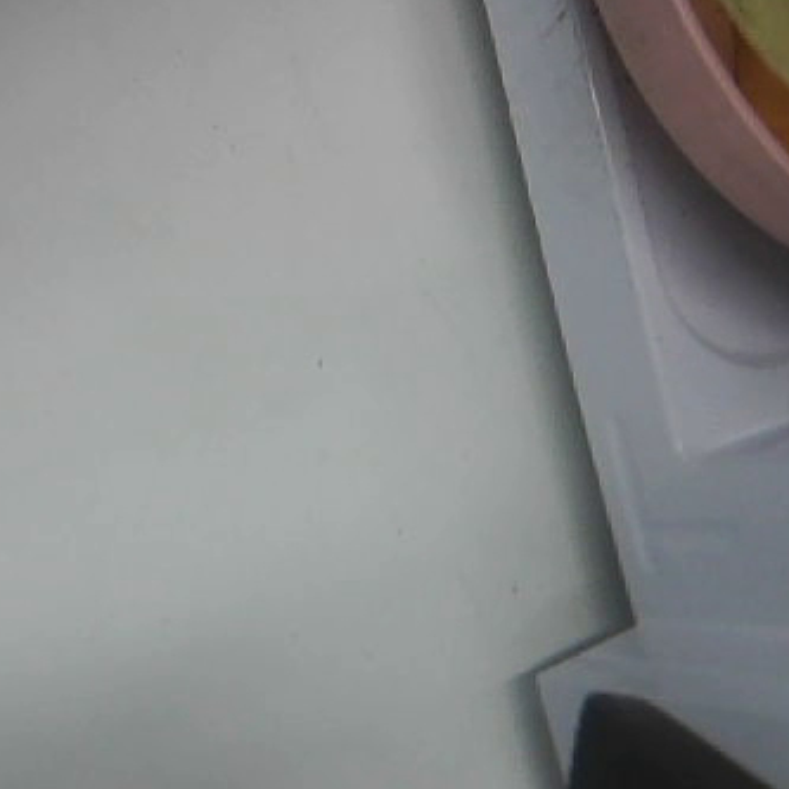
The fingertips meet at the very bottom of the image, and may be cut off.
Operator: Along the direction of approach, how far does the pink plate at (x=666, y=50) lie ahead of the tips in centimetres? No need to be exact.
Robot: approx. 16 cm
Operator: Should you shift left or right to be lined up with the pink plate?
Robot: right
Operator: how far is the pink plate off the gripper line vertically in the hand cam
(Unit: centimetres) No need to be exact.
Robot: up 7 cm
